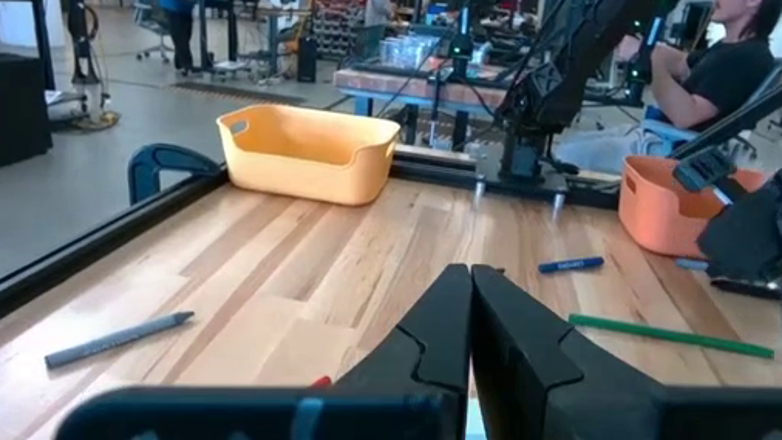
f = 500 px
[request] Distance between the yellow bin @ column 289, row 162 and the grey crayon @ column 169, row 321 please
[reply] Just about 26.1 cm.
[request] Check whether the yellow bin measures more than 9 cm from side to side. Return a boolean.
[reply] True
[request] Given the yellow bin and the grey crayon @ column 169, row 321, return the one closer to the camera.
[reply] the grey crayon
